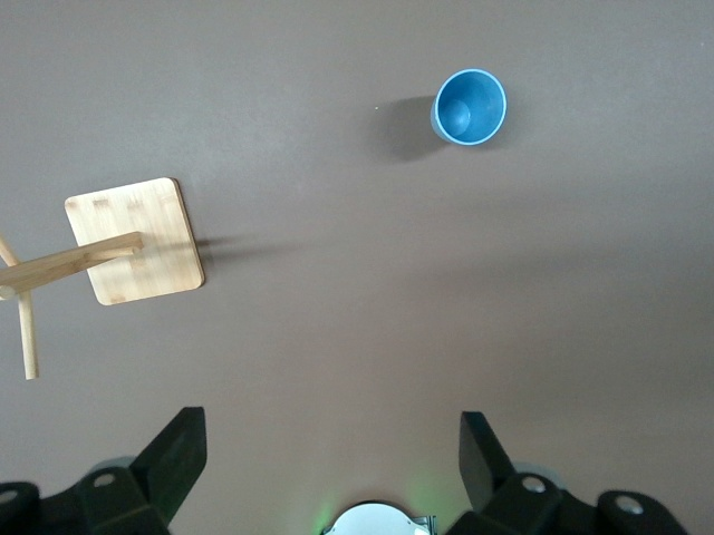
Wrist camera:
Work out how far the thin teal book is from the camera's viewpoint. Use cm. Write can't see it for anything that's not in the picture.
can't see it
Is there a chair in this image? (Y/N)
N
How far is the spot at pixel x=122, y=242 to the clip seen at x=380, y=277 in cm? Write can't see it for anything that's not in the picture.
can't see it
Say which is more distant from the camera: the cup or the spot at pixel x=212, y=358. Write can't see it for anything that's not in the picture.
Of the two, the cup and the spot at pixel x=212, y=358, the farther is the spot at pixel x=212, y=358.
